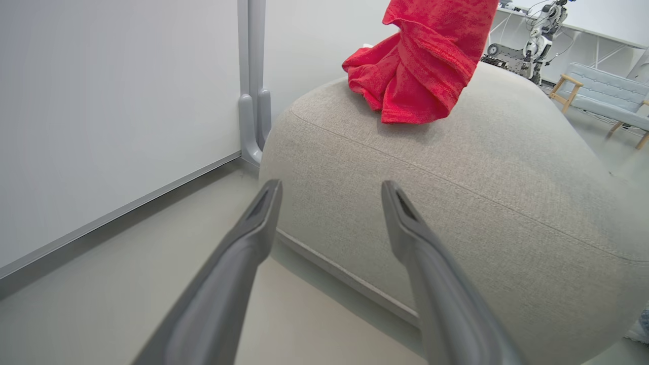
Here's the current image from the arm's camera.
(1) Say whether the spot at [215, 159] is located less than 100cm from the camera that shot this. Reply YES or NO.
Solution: YES.
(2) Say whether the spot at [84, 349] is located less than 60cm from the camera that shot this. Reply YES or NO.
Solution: YES.
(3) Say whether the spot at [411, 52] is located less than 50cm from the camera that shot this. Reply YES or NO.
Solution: YES.
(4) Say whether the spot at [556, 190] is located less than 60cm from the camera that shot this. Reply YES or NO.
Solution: YES.
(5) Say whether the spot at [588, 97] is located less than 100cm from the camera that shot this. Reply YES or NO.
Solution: NO.
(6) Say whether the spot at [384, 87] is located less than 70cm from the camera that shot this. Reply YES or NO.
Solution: YES.
